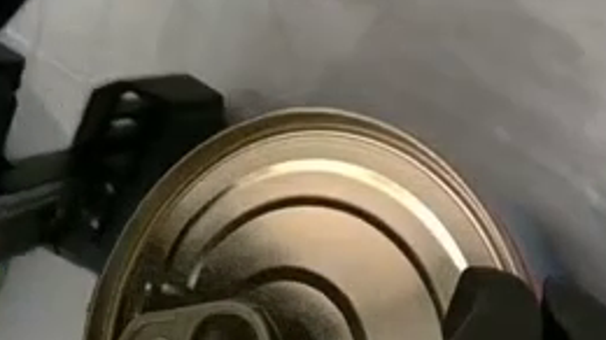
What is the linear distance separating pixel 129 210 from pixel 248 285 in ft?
0.218

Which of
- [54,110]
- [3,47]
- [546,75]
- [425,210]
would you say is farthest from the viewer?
[54,110]

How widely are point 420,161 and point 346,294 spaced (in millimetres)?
26

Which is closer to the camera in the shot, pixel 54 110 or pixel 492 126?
pixel 492 126

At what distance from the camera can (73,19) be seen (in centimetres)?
31.4

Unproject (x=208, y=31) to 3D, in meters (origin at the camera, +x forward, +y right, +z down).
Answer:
(0.241, -0.027, -0.042)

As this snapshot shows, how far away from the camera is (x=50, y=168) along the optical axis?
19.7cm

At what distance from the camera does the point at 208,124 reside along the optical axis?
20.5cm

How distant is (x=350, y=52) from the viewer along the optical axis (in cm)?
19.1

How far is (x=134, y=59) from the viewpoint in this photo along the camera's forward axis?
0.901ft

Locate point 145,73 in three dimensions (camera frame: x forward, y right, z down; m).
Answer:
(0.268, -0.050, -0.032)

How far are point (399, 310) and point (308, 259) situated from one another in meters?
0.018

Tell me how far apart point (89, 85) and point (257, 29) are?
10.0cm

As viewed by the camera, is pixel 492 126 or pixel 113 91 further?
pixel 113 91

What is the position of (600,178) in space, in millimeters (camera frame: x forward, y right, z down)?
(134, 56, 1)

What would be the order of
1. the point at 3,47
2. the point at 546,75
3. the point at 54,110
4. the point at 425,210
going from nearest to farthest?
the point at 425,210
the point at 546,75
the point at 3,47
the point at 54,110

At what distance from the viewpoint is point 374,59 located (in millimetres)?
184

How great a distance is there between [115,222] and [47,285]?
125mm

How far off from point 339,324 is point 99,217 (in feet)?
0.302

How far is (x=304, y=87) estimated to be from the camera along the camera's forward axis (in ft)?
0.668

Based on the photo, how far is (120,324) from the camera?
5.62 inches

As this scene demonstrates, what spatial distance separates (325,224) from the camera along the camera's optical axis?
130 millimetres

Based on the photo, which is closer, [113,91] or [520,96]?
[520,96]
